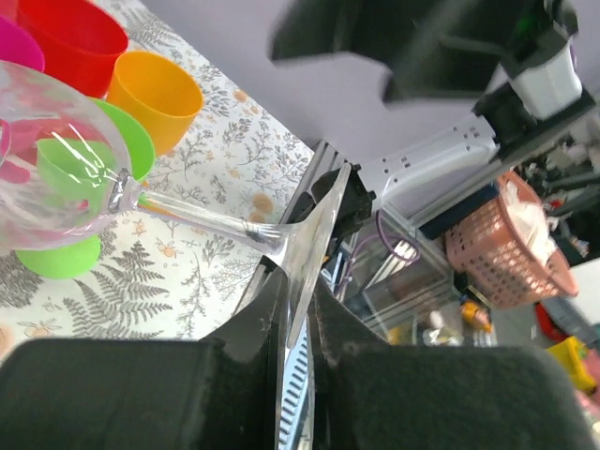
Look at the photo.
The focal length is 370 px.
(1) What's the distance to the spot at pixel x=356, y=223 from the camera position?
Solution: 0.498 metres
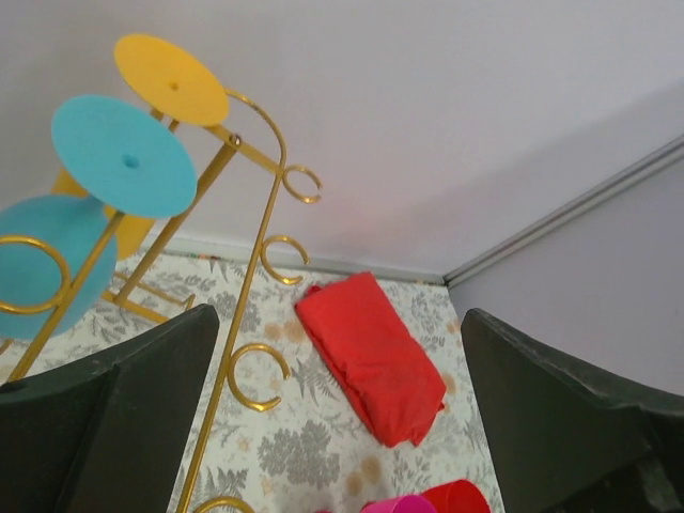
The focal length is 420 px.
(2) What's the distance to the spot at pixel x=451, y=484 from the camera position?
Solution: 0.490 metres
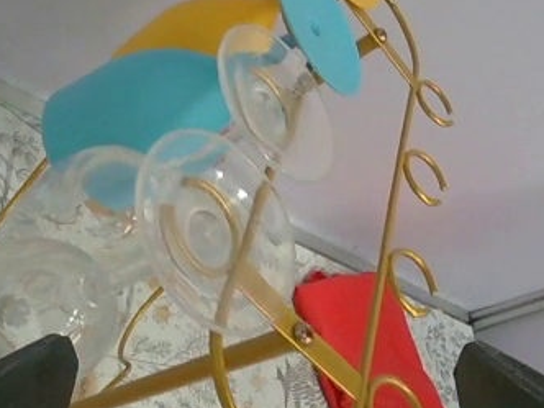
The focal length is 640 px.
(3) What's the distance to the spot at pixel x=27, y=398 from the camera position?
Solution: 0.117 metres
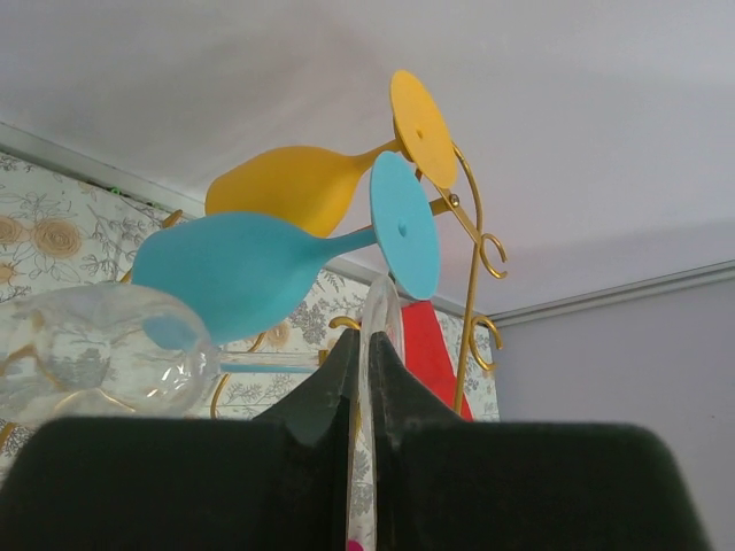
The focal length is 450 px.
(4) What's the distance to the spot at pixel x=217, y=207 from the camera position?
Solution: 0.314 metres
